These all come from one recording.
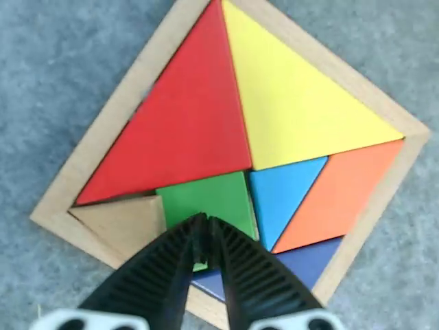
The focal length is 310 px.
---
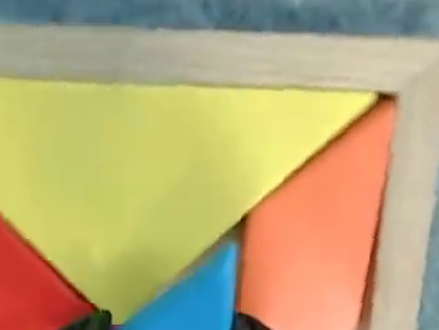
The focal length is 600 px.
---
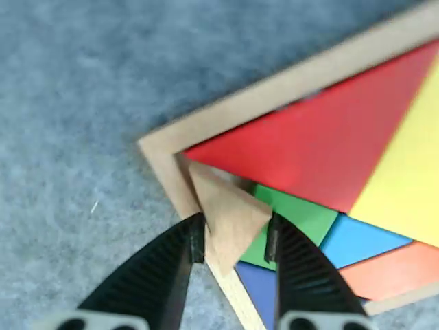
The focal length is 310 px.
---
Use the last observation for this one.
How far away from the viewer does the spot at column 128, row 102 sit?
The camera is 4.5 inches from the spot at column 128, row 102.
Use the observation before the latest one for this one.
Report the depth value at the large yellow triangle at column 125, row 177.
Somewhere near 4.7 inches.
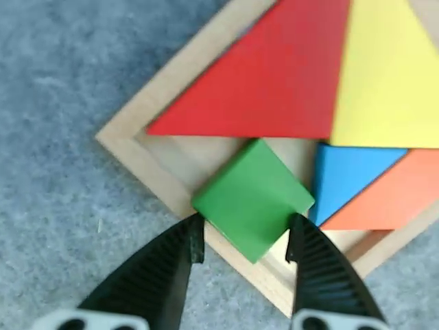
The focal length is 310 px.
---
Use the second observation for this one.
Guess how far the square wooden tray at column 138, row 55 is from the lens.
That's 4.5 inches.
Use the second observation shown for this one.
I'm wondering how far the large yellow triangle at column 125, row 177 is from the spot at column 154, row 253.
About 0.6 inches apart.
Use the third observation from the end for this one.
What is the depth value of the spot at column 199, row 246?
4.7 inches, roughly.
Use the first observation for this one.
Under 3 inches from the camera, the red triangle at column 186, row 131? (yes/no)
no
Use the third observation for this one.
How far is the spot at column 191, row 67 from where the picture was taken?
The spot at column 191, row 67 sits about 4.3 inches away.
